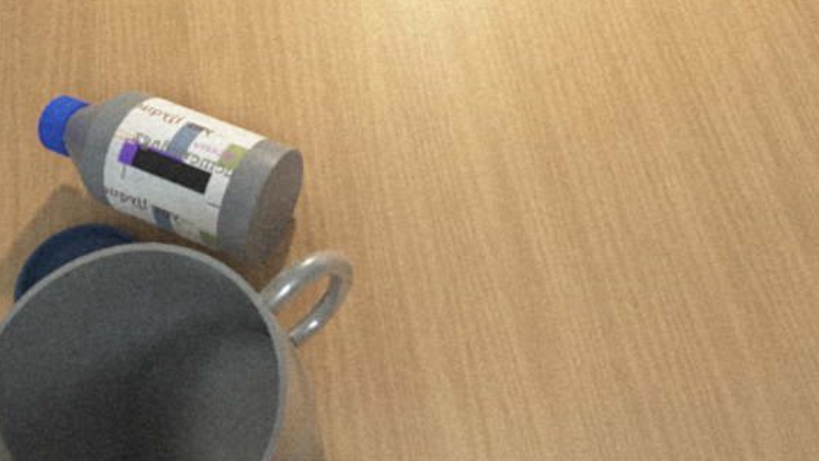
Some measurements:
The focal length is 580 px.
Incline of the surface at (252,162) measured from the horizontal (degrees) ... 13°
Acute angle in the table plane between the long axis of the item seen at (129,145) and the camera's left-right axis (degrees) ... 22°
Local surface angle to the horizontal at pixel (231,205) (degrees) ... 30°
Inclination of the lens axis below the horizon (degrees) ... 69°
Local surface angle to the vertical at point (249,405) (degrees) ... 90°
